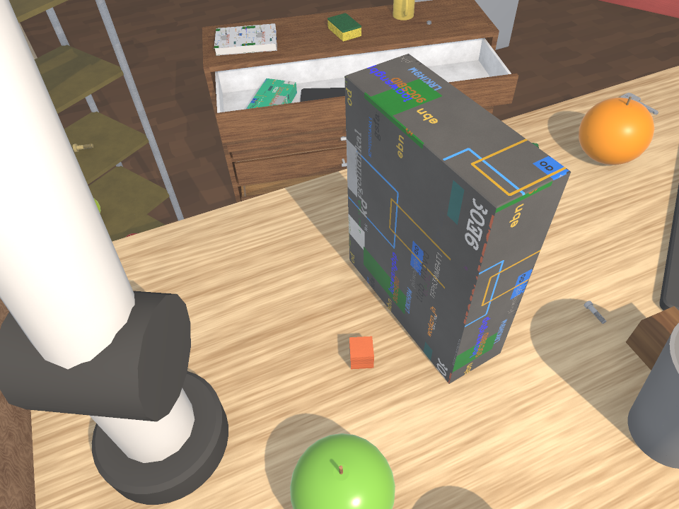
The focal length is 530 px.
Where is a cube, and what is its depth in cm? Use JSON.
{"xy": [361, 353], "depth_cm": 47.3}
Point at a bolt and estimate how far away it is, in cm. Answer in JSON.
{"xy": [594, 311], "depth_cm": 51.2}
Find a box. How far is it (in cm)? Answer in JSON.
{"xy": [443, 209], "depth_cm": 35.8}
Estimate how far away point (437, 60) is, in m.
1.690
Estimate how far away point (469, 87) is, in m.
1.487
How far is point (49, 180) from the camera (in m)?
0.229
